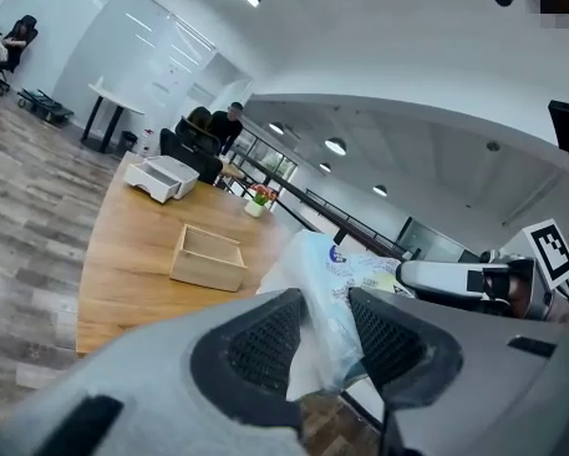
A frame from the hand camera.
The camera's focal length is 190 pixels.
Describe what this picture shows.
A gripper's dark jaws are around a crumpled plastic packet beside a wooden table in a bright, open office-like room.
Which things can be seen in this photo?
There is a wooden table with an open wooden box, white trays and a small pot of flowers, along with a plastic bag, gripper jaws, office chairs and people in the background.
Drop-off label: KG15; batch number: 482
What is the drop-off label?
KG15
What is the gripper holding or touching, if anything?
A pale plastic bag or packet
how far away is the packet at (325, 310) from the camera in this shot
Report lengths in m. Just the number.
0.10
